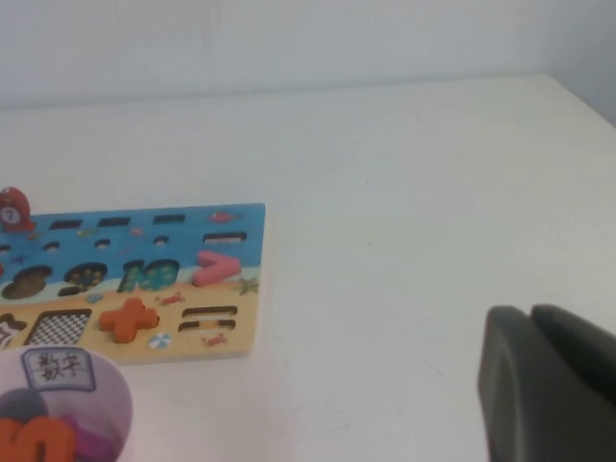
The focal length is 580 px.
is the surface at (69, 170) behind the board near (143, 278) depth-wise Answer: Yep.
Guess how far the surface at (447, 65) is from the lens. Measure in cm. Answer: About 74.0 centimetres.
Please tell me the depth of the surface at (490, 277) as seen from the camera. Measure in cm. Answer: About 39.3 centimetres.
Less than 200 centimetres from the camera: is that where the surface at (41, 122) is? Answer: Yep.
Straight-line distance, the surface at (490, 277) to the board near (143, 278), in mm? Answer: About 237 millimetres.
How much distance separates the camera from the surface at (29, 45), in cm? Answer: About 71.8 centimetres.
